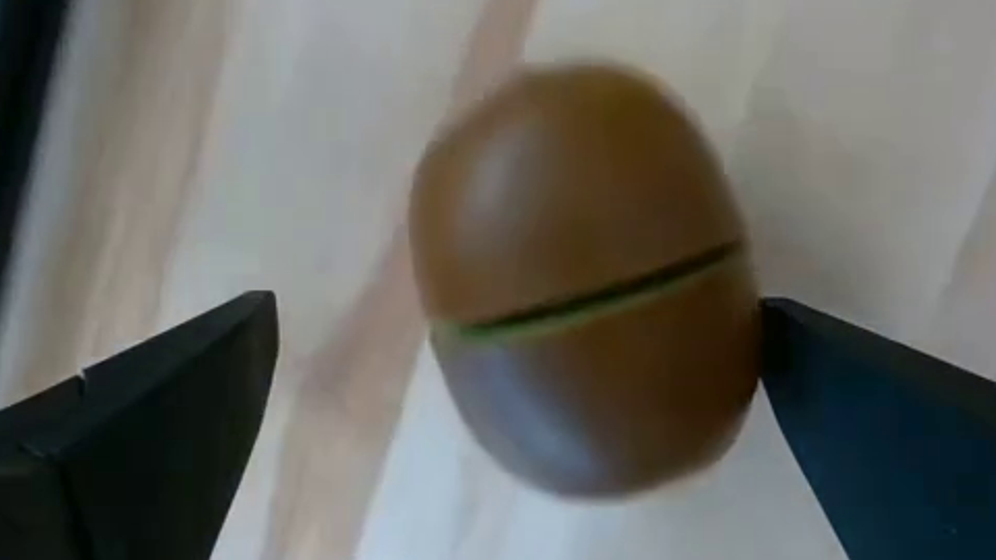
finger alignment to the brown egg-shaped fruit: Right 0.7 centimeters, up 1.6 centimeters.
